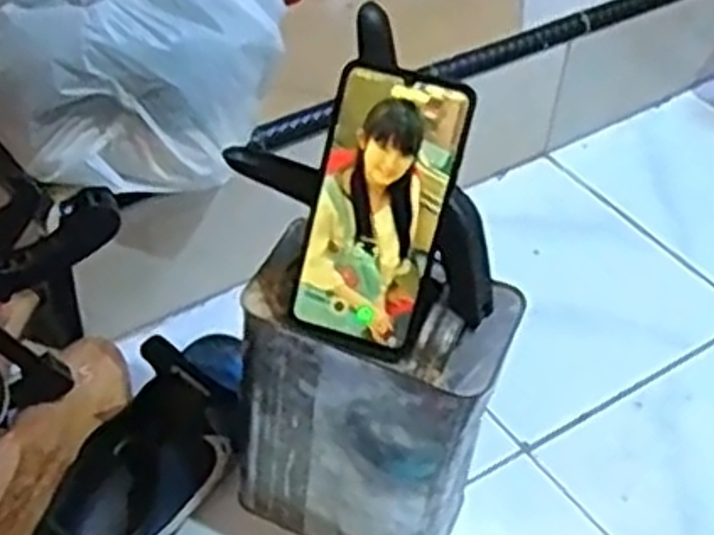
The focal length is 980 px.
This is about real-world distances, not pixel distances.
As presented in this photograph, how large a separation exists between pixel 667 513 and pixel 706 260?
0.33 m

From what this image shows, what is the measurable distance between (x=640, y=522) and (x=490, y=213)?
0.36 m

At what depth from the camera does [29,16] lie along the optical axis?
740mm

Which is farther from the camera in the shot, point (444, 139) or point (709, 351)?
point (709, 351)

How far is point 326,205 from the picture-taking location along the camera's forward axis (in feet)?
1.92

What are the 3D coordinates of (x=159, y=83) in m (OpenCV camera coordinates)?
(-0.151, -0.141, 0.743)

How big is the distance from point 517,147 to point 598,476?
0.40 m

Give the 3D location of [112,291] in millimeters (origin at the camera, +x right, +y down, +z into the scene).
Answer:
(-220, 21, 865)

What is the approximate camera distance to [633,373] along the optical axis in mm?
919

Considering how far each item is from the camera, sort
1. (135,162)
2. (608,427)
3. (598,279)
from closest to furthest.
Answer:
(135,162), (608,427), (598,279)

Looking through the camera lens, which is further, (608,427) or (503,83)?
(503,83)

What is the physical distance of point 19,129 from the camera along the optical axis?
2.522 ft

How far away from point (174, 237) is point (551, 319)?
0.36 meters

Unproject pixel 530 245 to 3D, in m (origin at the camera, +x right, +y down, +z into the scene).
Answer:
(0.176, -0.022, 1.019)

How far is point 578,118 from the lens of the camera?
1.16 meters

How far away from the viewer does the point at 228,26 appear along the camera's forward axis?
2.518 feet

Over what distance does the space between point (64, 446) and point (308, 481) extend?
20.1 centimetres

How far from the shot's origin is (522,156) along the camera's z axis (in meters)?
1.11

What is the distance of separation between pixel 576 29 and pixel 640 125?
201 millimetres

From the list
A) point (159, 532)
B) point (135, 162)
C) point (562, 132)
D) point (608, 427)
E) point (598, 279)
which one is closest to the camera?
point (159, 532)

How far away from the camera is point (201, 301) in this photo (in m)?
0.92

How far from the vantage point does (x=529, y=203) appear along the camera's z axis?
3.514 feet
